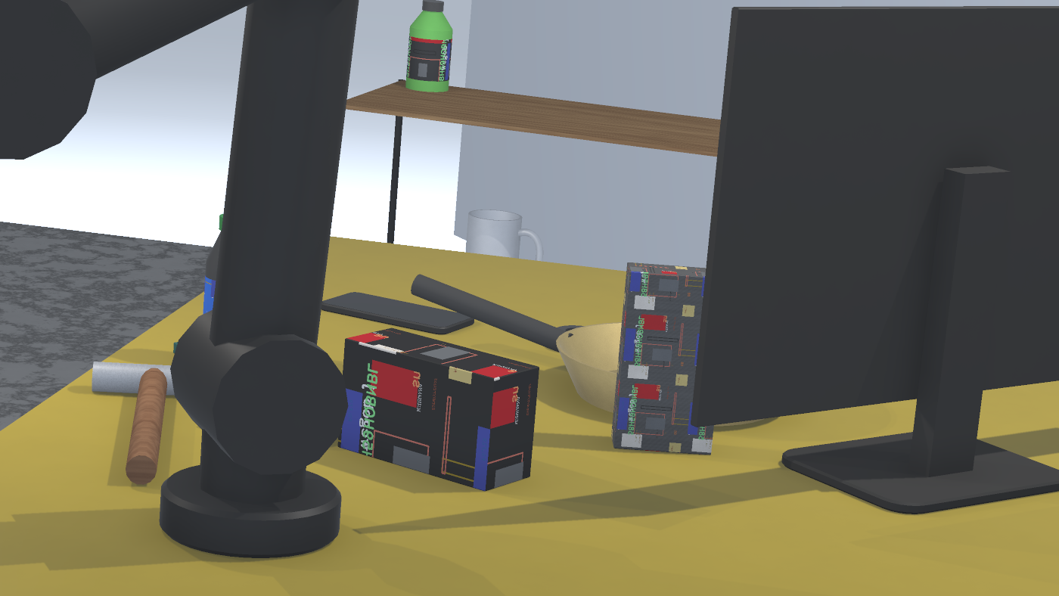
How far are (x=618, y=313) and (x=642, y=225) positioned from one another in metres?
3.92

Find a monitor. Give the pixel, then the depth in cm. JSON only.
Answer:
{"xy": [886, 238], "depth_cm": 219.2}

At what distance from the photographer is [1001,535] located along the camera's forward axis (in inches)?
84.27

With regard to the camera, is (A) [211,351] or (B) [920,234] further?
(B) [920,234]

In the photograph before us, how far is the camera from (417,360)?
2.16 meters

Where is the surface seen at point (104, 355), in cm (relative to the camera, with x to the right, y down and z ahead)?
(-98.8, 13.3, 598.6)

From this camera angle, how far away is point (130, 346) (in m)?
2.50

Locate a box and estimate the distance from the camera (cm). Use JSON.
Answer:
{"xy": [659, 361], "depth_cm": 227.9}

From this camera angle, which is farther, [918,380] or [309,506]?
[918,380]

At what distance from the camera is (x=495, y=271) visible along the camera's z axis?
2964 mm

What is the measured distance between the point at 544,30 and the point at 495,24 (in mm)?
286

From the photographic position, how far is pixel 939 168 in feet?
7.25

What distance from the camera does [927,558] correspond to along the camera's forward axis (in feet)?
6.77

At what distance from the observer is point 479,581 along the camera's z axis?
1922mm

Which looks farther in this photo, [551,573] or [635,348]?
[635,348]

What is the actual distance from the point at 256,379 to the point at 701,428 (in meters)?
0.53

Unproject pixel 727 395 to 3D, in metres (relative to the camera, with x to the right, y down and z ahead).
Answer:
(0.163, 0.080, 2.124)

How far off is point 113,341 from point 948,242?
162.49 inches

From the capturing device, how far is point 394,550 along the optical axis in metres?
1.98
